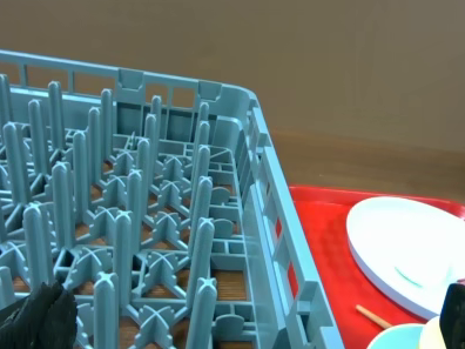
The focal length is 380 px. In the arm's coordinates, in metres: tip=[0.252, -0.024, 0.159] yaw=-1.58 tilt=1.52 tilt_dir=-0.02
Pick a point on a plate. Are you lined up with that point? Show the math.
Plate: at (411, 245)
Spot straight below the gripper: below the picture
Offset right in the picture ~ 0.206 m
Offset up in the picture ~ 0.261 m
Picture right, in the arm's axes = (cos(yaw), sin(yaw)) = (cos(-1.58), sin(-1.58)) = (-0.009, -1.000)
Picture up, in the arm's axes = (-sin(yaw), cos(yaw)) = (1.000, -0.009)
Move = offset right * picture right + offset up * picture up = 0.206 * (-0.009, -1.000) + 0.261 * (1.000, -0.009) = (0.259, -0.208) m
Target = tip + move = (0.252, -0.024) + (0.259, -0.208) = (0.511, -0.232) m
Length of the move = sqrt(0.259**2 + (-0.208)**2) = 0.332 m
Lined up (within 0.02 m)? 0.332 >= 0.02, so no
